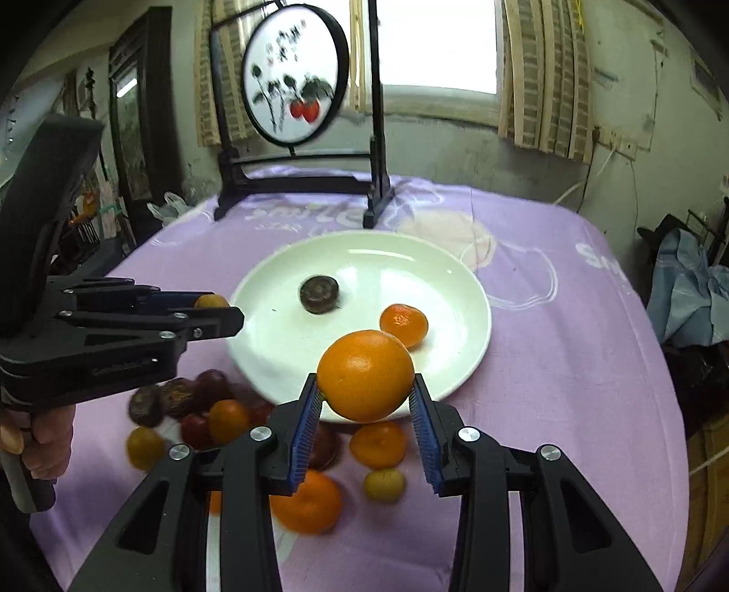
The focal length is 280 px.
| farther target (the point at x=361, y=335, the point at x=467, y=227) | the point at x=467, y=227 |
| the point at x=333, y=316 depth (from camera) | 11.3 inches |
| the point at x=237, y=212 depth | 20.7 inches |
| the point at x=245, y=185 depth estimate | 21.2 inches |
| farther object (the point at x=211, y=393 | the point at x=429, y=130) | the point at x=429, y=130 |
| Distance (the point at x=237, y=212, the point at x=245, y=185) | 2.8 inches |
